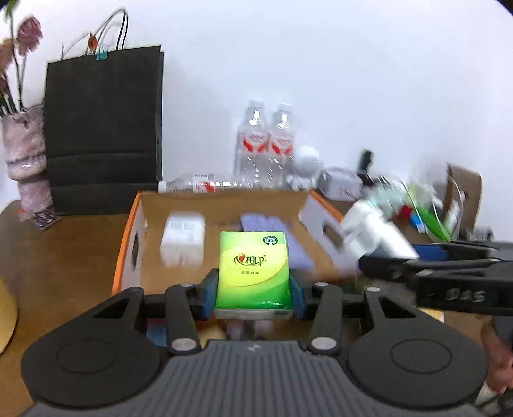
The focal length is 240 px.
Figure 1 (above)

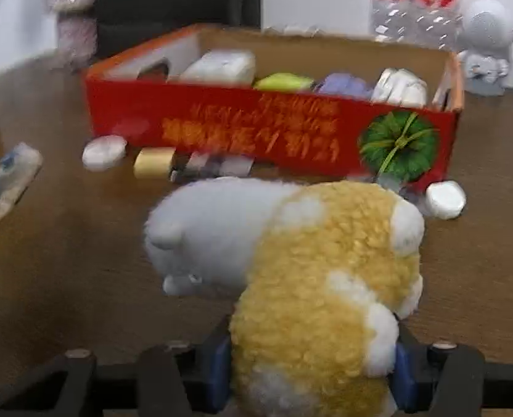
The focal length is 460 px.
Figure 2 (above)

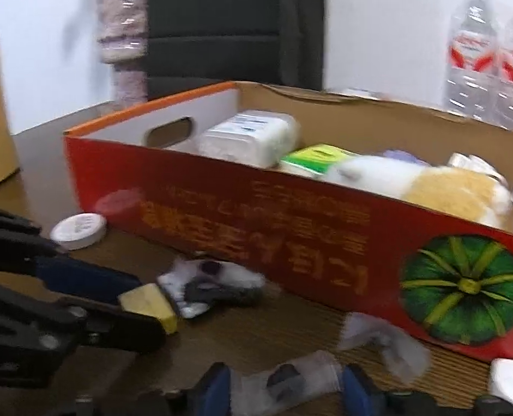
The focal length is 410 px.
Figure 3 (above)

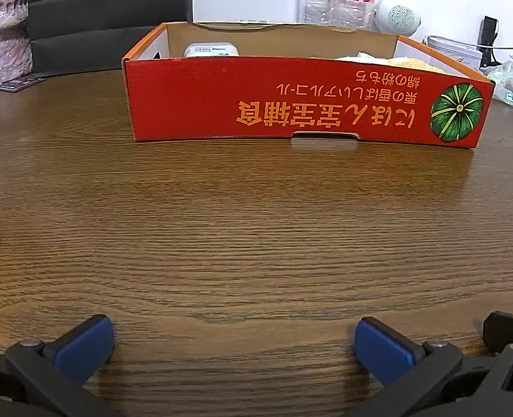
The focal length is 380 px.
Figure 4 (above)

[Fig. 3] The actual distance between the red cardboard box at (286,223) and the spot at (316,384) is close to 3.1 inches.
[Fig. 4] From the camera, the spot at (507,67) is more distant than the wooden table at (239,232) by 12.7 inches.
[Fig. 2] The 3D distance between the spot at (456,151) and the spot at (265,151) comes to 7.3 inches.
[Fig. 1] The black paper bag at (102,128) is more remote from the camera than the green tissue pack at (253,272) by 8.2 inches.
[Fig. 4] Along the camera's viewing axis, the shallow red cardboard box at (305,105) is 11.5 inches out.
